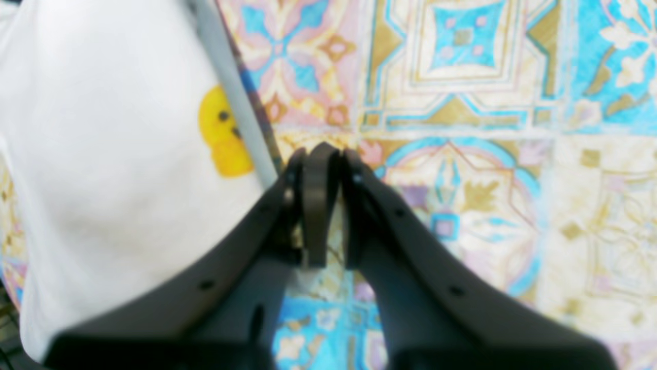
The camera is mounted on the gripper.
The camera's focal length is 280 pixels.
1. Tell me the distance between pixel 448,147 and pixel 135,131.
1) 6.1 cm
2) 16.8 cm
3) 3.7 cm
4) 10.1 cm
2
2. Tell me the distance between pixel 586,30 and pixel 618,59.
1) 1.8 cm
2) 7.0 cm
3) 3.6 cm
1
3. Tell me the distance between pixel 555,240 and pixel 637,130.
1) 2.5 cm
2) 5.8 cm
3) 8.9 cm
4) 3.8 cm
2
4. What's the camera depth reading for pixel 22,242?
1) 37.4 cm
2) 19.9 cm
2
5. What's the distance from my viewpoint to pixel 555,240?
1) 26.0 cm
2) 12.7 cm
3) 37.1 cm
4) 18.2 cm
2
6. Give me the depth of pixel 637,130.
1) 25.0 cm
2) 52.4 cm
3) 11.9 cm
3
